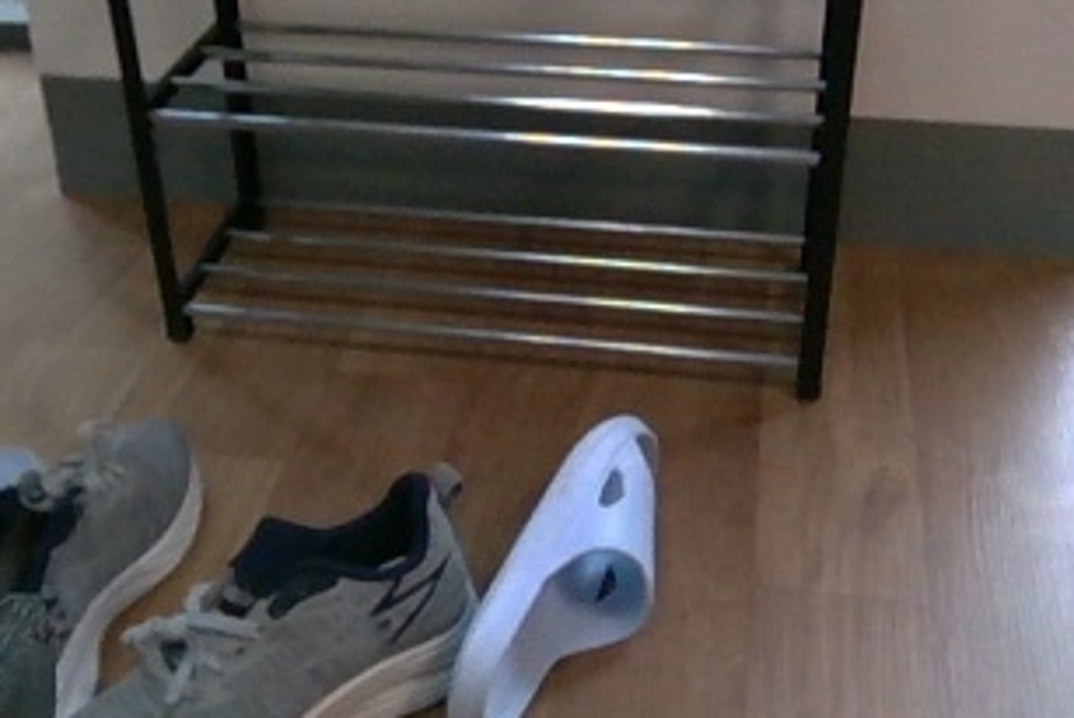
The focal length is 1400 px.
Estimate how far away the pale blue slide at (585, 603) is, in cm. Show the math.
Actual size ≈ 8.3 cm
Edges: (508, 560), (633, 630)
Apparent size = √((633 - 508)² + (630 - 560)²) = 143 px
Depth = focal length · actual size / apparent size = 1400 · 8.3 / 143 = 81.3 cm
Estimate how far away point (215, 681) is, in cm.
73.1
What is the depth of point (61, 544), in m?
0.840
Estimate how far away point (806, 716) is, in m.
0.769
